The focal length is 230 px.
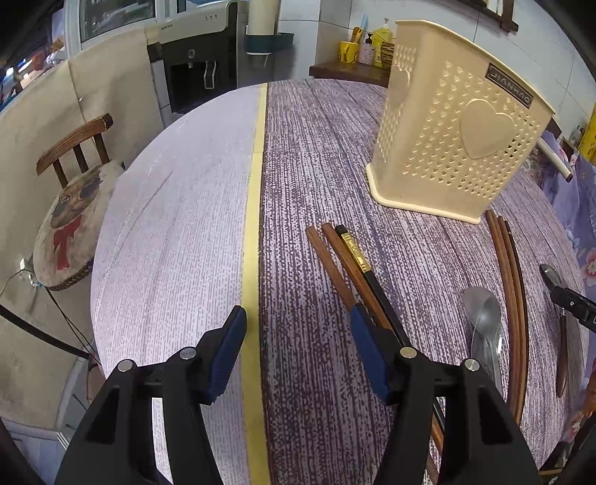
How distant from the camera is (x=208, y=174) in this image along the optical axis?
0.196m

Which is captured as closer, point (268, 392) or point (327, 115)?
point (268, 392)

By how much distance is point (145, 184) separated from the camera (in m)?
0.187

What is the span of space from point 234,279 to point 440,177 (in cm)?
17.6

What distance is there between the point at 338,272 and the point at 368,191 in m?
0.092

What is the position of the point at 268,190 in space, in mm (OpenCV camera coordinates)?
(-25, -51, 186)

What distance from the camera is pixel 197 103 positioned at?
0.642 m

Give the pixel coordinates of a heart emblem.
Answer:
(487, 129)

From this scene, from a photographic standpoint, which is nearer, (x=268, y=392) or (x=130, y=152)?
(x=268, y=392)

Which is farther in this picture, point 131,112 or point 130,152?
point 130,152

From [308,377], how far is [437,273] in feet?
0.393

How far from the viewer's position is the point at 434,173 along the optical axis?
0.503ft

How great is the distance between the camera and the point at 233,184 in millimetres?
189

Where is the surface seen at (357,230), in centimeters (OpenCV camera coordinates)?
(4.4, -1.5, 16.8)

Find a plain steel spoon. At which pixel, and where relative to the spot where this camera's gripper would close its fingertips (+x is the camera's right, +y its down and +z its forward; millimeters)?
(482,321), offset (125, 13, -19)

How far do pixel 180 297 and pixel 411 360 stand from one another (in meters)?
0.130

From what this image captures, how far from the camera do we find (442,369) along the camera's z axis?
6.3 cm

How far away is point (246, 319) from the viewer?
11.9cm

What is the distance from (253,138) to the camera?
236mm
